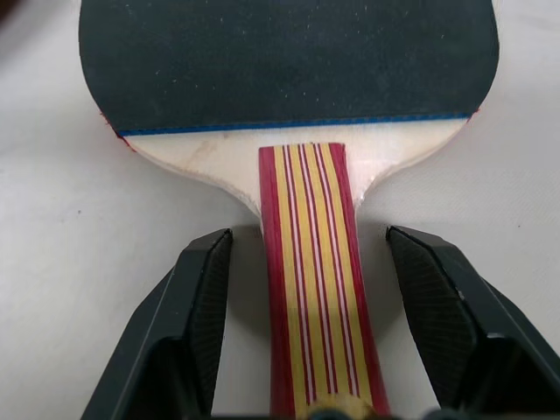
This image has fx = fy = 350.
Looking at this photo, is the spot at column 326, row 121 farther from the camera than the spot at column 309, row 343? Answer yes or no.
Answer:
yes
Determine the distance from the spot at column 14, row 348 to the spot at column 144, row 28. A rough figure will do.
Answer:
approximately 103 mm
What depth does the camera see the spot at column 281, row 59 at? A rough figure will do.
Answer:
approximately 111 mm
Give me the depth of the spot at column 278, row 98. A rough figure will do.
Answer:
approximately 108 mm
Where along the depth axis is the spot at column 14, row 348, counting from the camera? A rough figure will do.
Answer:
approximately 94 mm
Give the depth of the spot at column 191, row 147 relative to the camera. A rough figure will do.
Answer:
approximately 103 mm
how far apart the spot at column 278, row 98 and the spot at column 326, row 121
A rough figure will do.
Answer:
approximately 17 mm
